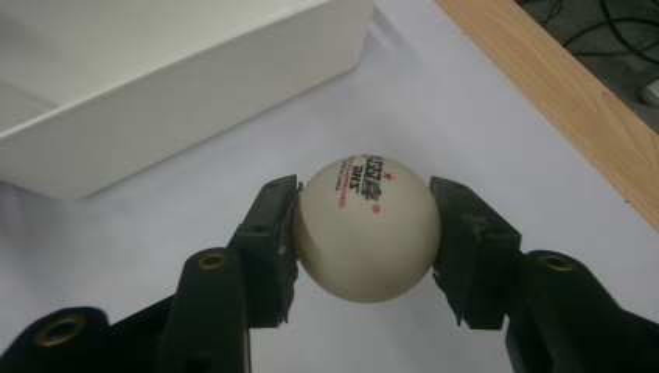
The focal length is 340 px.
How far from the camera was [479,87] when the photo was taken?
0.303 meters

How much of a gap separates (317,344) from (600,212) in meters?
0.242

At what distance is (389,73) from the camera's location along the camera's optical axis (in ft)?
0.994

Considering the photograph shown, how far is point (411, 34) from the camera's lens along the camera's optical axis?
1.048ft

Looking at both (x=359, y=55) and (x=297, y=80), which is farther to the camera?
(x=359, y=55)

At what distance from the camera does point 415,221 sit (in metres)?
0.084

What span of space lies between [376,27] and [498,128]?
0.146m

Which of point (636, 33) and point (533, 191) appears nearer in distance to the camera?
point (533, 191)

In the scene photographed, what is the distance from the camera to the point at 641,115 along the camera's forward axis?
1068 mm

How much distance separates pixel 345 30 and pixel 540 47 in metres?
0.234

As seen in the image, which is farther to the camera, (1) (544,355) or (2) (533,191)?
(2) (533,191)

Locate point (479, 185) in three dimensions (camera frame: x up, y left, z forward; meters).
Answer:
(0.000, -0.121, 0.271)

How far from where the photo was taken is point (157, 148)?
0.794ft

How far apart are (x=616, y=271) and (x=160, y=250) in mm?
337

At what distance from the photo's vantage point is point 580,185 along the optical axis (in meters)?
0.274

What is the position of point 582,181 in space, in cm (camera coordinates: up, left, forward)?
(0.4, -20.8, 27.5)

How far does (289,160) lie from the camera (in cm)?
27.1
